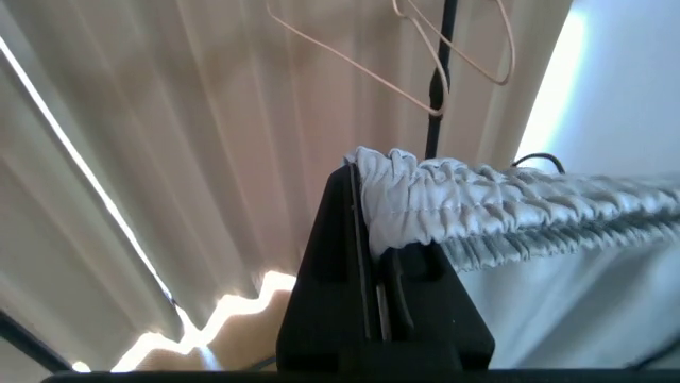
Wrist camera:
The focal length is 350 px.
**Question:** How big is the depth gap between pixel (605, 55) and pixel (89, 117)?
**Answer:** Estimated 345 mm.

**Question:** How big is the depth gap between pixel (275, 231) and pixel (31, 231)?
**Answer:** Estimated 317 mm.

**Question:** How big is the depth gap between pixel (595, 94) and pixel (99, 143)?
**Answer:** Estimated 370 mm.

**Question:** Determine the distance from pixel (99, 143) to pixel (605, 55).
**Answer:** I'd say 1361 mm.

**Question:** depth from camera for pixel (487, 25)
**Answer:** I'd estimate 975 mm.

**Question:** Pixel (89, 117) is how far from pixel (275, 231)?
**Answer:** Around 565 mm.

